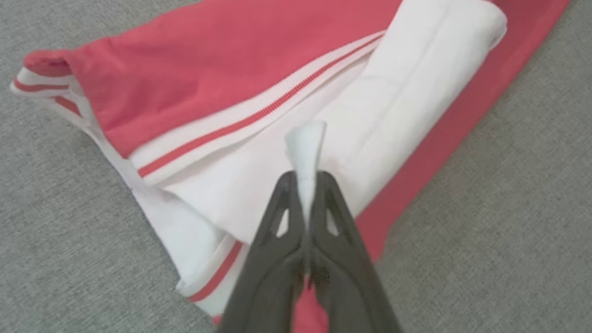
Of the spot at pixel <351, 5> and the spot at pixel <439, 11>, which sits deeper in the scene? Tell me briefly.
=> Looks like the spot at pixel <351, 5>.
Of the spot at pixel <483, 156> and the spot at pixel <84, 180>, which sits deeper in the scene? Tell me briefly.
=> Looks like the spot at pixel <483, 156>.
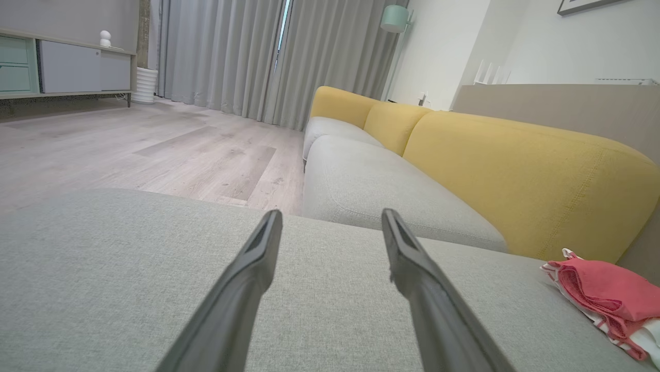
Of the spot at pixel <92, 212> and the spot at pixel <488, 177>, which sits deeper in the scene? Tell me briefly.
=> Looks like the spot at pixel <488, 177>.
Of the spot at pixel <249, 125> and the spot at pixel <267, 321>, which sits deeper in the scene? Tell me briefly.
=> Looks like the spot at pixel <249, 125>.
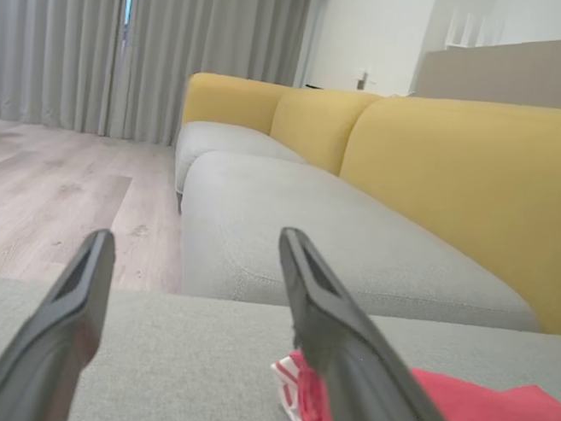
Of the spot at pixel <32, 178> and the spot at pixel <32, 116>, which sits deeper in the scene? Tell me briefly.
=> Looks like the spot at pixel <32, 116>.
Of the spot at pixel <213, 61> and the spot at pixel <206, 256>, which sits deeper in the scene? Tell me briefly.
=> Looks like the spot at pixel <213, 61>.
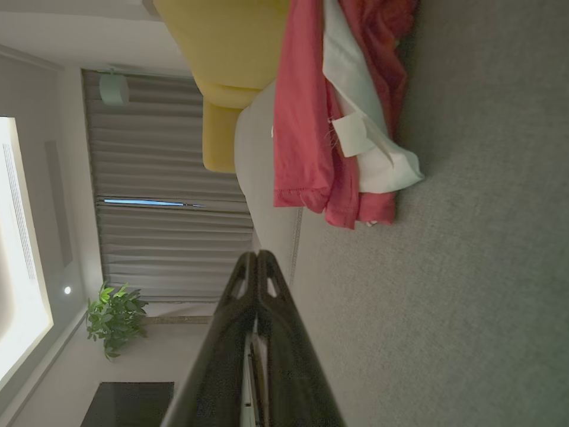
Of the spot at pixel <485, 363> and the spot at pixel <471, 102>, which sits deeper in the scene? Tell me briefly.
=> Looks like the spot at pixel <471, 102>.
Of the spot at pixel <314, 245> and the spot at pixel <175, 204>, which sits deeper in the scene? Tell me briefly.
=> Looks like the spot at pixel <175, 204>.
